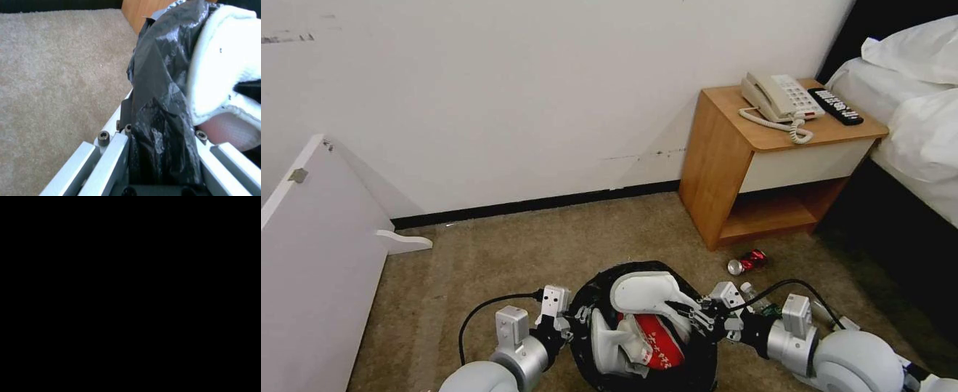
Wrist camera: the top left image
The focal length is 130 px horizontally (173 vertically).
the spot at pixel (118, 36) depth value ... 67.6cm
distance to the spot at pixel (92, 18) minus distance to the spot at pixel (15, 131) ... 31.7cm
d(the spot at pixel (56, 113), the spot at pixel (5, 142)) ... 12.4cm
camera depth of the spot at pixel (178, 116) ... 7.5cm
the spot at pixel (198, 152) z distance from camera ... 7.4cm
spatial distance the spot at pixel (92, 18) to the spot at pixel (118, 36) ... 14.2cm
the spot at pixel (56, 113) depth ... 40.6cm
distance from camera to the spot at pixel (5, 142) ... 33.1cm
